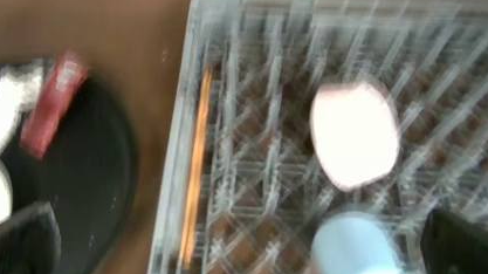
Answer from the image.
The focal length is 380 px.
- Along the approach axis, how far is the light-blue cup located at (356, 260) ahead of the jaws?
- 15.8 cm
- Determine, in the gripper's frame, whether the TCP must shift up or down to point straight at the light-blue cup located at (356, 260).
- down
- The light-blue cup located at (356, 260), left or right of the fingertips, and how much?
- 10.2 cm to the right
